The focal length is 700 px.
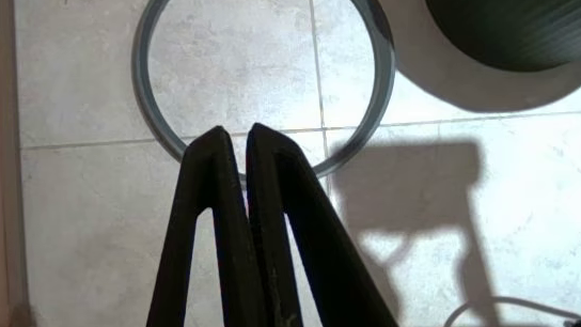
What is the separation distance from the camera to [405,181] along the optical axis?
71.5 cm

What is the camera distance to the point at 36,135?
2.147 ft

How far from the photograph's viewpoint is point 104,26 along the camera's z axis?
0.686m

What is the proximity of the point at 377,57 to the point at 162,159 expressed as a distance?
240 millimetres

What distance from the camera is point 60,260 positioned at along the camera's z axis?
642 millimetres

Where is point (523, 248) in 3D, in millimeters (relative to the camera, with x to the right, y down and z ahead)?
(223, 83, 725)

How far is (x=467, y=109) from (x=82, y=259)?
1.341 ft

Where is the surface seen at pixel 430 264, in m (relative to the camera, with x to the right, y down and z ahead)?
(0.132, 0.098, 0.708)

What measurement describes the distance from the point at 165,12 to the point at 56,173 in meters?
0.196

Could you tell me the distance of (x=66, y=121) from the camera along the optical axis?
2.172 feet

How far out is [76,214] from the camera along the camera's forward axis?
0.651m

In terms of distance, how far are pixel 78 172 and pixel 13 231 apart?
89 mm

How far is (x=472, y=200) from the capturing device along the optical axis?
72.4 centimetres

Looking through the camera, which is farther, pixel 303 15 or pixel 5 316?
pixel 303 15

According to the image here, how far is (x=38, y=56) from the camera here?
0.667m

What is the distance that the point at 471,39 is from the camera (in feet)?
2.298

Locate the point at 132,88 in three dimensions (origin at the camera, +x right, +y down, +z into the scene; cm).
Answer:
(-15.8, -7.5, 68.0)

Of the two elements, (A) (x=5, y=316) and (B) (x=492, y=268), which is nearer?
(A) (x=5, y=316)

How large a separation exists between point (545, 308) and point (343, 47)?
12.65 inches

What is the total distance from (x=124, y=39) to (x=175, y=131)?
0.353 ft
